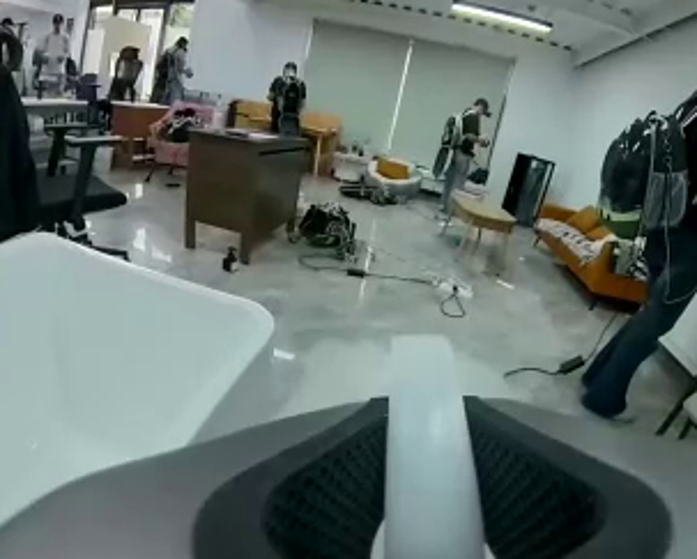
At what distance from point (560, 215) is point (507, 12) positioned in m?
2.34

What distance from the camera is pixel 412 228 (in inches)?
136.24

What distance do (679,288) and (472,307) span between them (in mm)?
1223

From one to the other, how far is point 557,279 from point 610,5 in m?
3.00

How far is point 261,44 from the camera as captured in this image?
5.12m

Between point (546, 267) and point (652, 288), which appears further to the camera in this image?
point (546, 267)

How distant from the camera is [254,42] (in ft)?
16.83

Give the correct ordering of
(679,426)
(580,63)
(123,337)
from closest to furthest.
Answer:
(123,337) < (679,426) < (580,63)

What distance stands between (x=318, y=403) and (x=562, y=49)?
5830mm

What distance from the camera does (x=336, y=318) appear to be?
68.72 inches

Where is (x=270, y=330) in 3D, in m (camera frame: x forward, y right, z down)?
(0.641, -0.143, 0.092)

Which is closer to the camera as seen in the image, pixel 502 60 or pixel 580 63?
pixel 580 63

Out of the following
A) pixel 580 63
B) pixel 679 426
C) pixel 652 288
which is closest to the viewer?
pixel 652 288

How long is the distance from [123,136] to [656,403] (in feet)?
17.18

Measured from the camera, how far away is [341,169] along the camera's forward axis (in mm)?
5295

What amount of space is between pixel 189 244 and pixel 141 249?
0.30 m

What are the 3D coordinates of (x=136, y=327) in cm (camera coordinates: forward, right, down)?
(71.2, -45.0, 10.9)

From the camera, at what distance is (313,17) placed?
15.563ft

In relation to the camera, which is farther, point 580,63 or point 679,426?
point 580,63

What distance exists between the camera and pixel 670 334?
1.48 meters

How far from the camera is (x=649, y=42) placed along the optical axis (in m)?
2.23

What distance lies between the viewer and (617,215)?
3.015 feet

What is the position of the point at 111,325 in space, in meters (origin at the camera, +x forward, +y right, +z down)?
(0.720, -0.520, 0.109)
